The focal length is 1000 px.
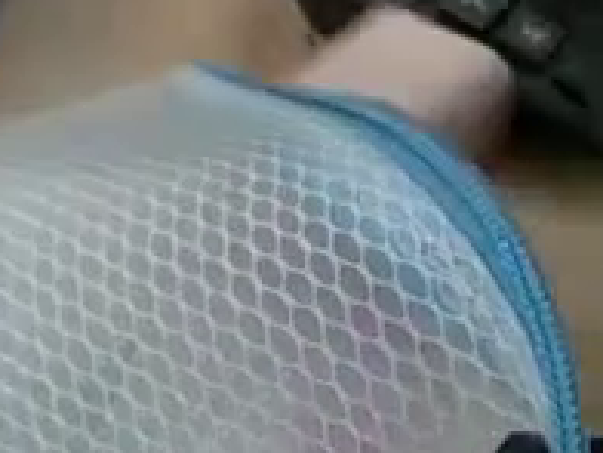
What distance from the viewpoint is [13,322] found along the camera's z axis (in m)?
0.17

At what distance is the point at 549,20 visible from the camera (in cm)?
24.7

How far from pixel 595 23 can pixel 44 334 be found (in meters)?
0.10

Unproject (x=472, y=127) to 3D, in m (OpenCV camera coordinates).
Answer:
(0.041, -0.023, 0.237)

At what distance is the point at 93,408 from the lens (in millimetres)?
157

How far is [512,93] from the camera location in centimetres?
24.3

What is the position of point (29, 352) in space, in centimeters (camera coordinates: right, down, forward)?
(-4.1, 2.0, 16.2)

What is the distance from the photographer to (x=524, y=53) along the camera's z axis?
9.54 inches

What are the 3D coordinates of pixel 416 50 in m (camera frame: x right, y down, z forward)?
(0.028, -0.042, 0.241)

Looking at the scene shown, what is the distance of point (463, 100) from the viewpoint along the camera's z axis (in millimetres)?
235

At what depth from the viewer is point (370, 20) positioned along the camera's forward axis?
9.99 inches

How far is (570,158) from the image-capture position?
250 mm

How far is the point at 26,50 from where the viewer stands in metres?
0.29
